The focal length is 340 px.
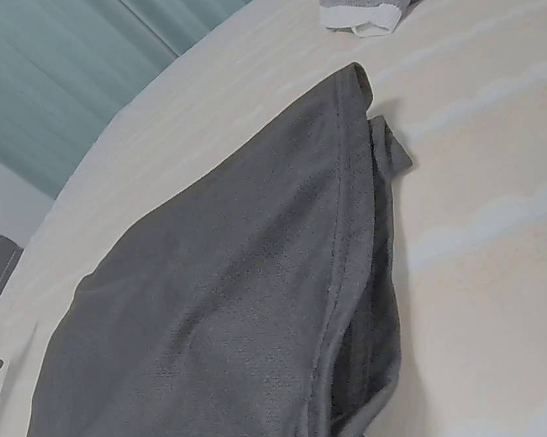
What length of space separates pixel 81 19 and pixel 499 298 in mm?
2020

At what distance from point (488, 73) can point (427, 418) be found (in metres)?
0.178

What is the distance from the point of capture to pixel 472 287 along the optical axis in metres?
0.104

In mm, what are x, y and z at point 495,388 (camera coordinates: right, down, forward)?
(65, 48, 79)

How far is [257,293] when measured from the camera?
16.5 cm

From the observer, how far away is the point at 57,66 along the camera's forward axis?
1.682 meters

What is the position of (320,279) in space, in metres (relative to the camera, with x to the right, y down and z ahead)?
(0.020, 0.026, 0.147)

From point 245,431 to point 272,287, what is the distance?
0.067 meters

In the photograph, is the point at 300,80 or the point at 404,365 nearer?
the point at 404,365

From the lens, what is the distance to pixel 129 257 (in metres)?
0.288

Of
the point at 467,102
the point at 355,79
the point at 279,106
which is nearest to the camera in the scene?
the point at 467,102

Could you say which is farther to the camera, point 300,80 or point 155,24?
point 155,24

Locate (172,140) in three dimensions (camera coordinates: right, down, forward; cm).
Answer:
(-14.2, -11.2, 47.6)

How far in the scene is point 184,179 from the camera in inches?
13.46

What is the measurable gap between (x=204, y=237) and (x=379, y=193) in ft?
0.381

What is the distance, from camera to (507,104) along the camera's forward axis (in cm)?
14.3

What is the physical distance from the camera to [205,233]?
225 mm

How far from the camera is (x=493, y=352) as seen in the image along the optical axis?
8.6cm

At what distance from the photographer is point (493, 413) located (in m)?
0.075

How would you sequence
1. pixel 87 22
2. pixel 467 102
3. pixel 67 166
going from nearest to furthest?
pixel 467 102 < pixel 87 22 < pixel 67 166

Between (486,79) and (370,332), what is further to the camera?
(486,79)

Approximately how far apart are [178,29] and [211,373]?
175.4cm

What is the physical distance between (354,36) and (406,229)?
0.248m
